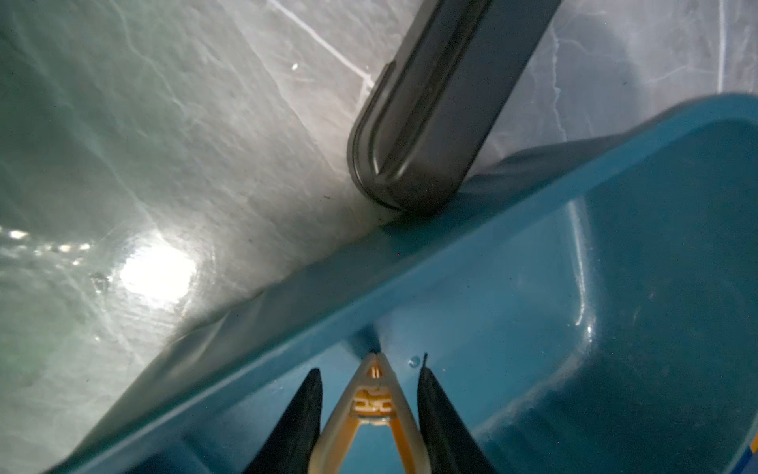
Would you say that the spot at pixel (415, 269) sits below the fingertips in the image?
No.

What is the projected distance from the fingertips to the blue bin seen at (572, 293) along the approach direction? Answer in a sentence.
To be level with the blue bin seen at (572, 293), the gripper must still advance 6.1 cm.

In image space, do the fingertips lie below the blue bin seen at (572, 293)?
Yes.

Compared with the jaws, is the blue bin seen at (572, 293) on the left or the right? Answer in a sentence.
Relative to the gripper, the blue bin seen at (572, 293) is on the right.

